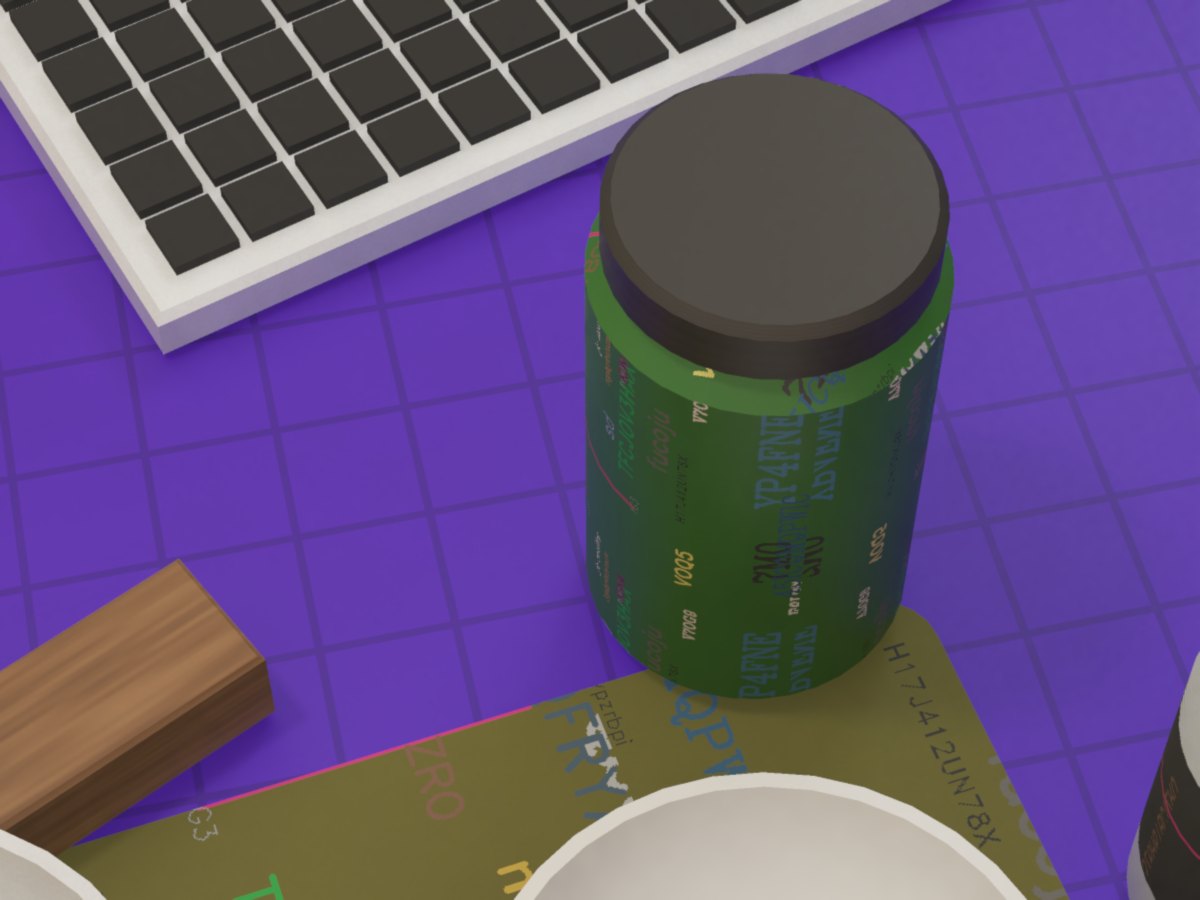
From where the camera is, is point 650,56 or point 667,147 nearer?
point 667,147

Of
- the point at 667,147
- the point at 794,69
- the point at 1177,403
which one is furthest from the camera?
the point at 794,69

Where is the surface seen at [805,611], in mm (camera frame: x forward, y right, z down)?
(544, 40, 32)

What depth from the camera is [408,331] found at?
633 mm

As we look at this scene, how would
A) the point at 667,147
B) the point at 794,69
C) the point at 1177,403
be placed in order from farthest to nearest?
the point at 794,69, the point at 1177,403, the point at 667,147

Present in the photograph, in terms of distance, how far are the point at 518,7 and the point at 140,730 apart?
0.705 ft

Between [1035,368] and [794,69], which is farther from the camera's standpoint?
[794,69]

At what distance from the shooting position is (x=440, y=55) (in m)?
0.659

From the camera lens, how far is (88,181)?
0.640m

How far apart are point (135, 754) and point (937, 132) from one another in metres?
0.251

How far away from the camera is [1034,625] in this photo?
0.587m

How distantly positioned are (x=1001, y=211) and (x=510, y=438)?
132mm

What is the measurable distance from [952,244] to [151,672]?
217mm

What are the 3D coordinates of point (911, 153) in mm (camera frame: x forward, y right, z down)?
(497, 56, -53)

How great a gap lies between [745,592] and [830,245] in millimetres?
82

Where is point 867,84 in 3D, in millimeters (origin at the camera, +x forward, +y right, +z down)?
(677, 65, -89)

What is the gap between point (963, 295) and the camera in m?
0.639

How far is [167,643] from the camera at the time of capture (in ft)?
1.828

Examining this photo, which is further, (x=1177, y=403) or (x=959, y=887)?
(x=1177, y=403)

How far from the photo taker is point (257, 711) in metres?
0.568

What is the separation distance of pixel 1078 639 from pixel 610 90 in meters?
0.175

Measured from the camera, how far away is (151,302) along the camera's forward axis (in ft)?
2.036

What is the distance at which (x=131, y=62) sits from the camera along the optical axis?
66.1 cm
